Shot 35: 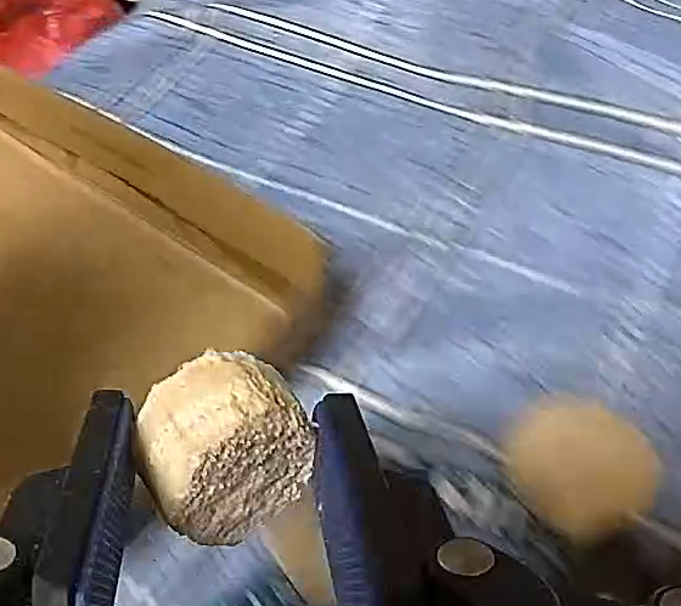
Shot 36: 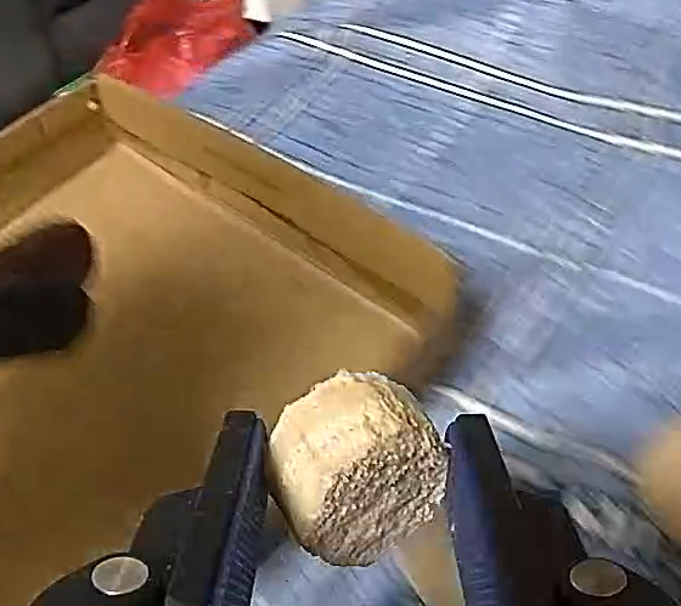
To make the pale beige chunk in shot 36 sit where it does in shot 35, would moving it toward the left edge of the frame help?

yes

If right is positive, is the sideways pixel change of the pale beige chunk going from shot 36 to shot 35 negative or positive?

negative

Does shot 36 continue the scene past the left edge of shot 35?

yes

